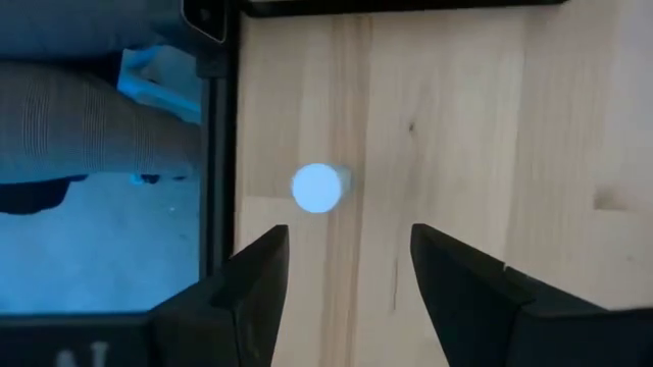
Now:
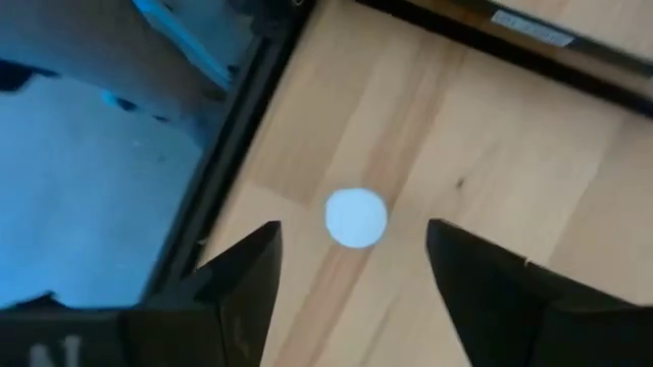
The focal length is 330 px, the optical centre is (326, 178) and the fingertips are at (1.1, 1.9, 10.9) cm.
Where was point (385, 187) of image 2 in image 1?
[351, 157]
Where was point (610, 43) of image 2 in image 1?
out of view
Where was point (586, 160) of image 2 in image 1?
[509, 66]
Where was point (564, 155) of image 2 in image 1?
[489, 69]
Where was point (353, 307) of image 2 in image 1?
[366, 264]
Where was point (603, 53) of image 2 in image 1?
out of view
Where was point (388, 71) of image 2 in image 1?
[316, 61]
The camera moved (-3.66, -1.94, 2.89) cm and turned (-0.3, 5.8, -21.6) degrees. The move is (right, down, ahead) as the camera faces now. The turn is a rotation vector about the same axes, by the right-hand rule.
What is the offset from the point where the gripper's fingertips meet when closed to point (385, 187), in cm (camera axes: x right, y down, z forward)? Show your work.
In image 1: (351, 157)
Lens distortion: small
Corrected for the turn = (351, 157) rotated by (0.3, -5.8, 21.6) degrees = (325, 160)
Disparity in x = 325 − 385 = -60 px
Pixels from centre = 325 − 326 = -1 px
Depth = (focal length × move right − pixels from centre × move ahead) / disparity = (330 × (-3.66) − (-1) × 2.89) / (-60) = (-1207.8 − (-2.89)) / (-60) = -1204.91 / (-60) = 20.1 cm
Right of the camera = (x − centre x) × depth / focal length = (385 − 326) × 20.1 / 330 = 3.6 cm
Down from the camera = (y − centre y) × depth / focal length = (187 − 178) × 20.1 / 330 = 0.5 cm
From the fingertips = (right, down, depth) − fingertips = (3.6, 0.5, 20.1) − (1.1, 1.9, 10.9) = (2.5, -1.4, 9.2) cm
Would closing now pinch that exact spot? no
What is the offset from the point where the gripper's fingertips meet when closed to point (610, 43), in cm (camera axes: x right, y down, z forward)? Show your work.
In image 1: out of view, so can't triangulate
Depth ≈ 14.3 cm
Right of the camera ≈ 12.5 cm
Down from the camera ≈ -6.0 cm
From the fingertips = (right, down, depth) − fingertips = (12.5, -6.0, 14.3) − (1.1, 1.9, 10.9) = (11.4, -7.9, 3.4) cm
Would closing now pinch that exact spot? no
